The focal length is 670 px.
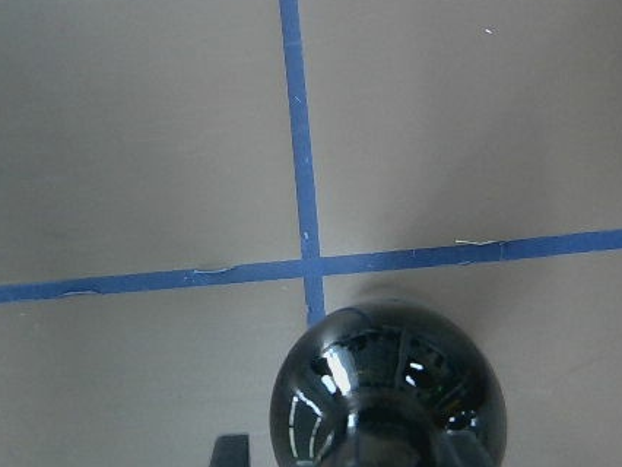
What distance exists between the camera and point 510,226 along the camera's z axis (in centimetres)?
34.8

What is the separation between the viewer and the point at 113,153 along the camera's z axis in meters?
0.378

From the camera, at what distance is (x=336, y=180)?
0.361 meters

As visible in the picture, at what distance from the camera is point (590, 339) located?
1.125 feet

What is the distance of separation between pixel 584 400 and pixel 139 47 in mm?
303

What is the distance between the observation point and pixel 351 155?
36.0cm

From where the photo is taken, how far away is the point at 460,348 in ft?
0.728

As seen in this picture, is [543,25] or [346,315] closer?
[346,315]

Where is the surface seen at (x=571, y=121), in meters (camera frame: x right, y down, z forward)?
(0.132, -0.057, 0.345)

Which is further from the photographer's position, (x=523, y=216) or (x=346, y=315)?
(x=523, y=216)

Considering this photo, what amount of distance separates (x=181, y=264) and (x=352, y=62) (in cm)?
14.4

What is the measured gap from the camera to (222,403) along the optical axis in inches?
14.50

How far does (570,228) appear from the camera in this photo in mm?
344

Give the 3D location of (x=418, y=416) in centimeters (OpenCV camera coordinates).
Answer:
(2.8, 4.8, 17.8)

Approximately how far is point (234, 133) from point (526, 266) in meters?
0.169

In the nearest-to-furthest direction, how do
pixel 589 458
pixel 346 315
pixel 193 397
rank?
pixel 346 315, pixel 589 458, pixel 193 397

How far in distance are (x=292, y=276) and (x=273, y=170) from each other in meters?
0.059

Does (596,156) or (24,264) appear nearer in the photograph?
(596,156)

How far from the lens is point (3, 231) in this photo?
38.7cm

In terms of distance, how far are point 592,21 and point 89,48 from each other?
0.891 ft

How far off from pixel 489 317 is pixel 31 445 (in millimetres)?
265

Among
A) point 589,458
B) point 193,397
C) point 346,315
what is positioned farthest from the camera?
point 193,397

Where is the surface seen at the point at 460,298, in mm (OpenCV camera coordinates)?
(77, 34, 352)
